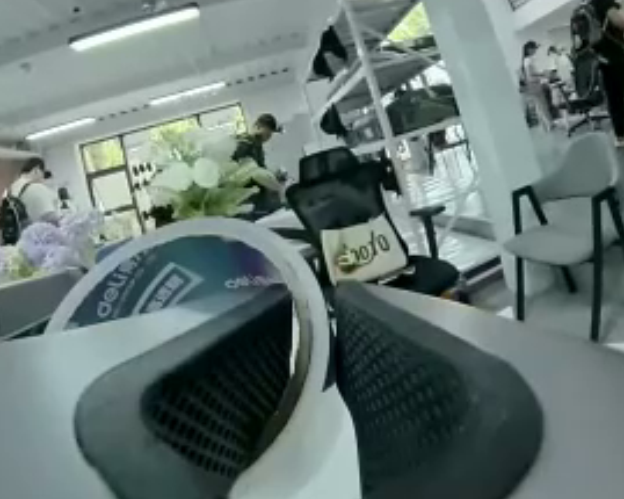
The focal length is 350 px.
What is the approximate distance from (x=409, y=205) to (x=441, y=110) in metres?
0.602

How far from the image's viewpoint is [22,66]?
2752 millimetres

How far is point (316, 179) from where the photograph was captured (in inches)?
74.48

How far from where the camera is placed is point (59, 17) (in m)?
2.227

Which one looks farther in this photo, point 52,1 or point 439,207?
point 52,1

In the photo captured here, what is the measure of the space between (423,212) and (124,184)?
14.431 feet

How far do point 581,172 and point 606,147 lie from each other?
15.9cm

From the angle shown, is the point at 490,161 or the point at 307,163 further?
the point at 307,163

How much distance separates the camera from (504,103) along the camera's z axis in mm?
1541

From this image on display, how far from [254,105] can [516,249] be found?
3965mm

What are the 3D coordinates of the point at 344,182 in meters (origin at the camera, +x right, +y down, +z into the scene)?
(0.174, -0.351, 1.866)

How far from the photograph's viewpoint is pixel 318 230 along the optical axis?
178.6 centimetres

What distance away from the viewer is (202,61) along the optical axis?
12.772 ft

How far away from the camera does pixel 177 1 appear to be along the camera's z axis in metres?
2.532

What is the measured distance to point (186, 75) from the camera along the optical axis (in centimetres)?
392.2

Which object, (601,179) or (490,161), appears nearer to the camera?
(601,179)

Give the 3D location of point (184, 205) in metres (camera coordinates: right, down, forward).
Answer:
(-0.202, -0.062, 0.545)

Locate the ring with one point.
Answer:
(175, 268)
